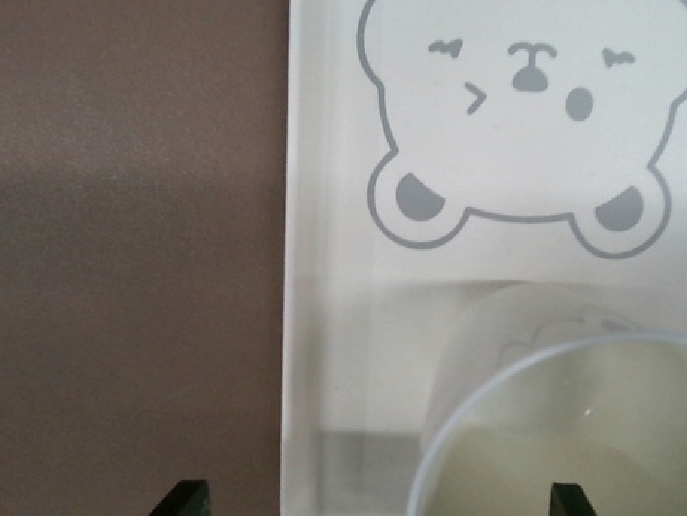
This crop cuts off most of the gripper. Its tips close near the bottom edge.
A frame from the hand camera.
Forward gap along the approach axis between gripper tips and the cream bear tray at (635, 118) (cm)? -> Approximately 2.0 cm
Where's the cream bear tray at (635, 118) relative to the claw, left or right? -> Right
